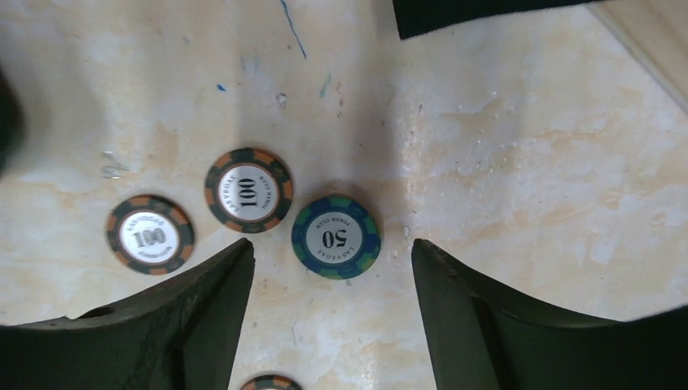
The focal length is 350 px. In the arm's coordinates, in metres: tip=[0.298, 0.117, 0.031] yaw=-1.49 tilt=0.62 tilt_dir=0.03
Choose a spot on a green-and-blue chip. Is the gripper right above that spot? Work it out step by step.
Green-and-blue chip: at (335, 235)
Going straight down, the gripper lands at: (334, 232)
Error right in the image ~ 0.001 m
Error up in the image ~ -0.001 m
Image right, in the arm's axes = (cos(yaw), sin(yaw)) = (cos(-1.49), sin(-1.49)) = (0.081, -0.997)
Image up, in the arm's axes = (-sin(yaw), cos(yaw)) = (0.997, 0.081)
Move = error right * image right + error up * image up = 0.001 * (0.081, -0.997) + (-0.001) * (0.997, 0.081) = (-0.001, -0.001) m
New position = tip + move = (0.298, 0.117) + (-0.001, -0.001) = (0.297, 0.116) m
Distance to move = sqrt((-0.001)**2 + (-0.001)**2) = 0.001 m
Lined up (within 0.02 m)? 0.001 < 0.02, so yes
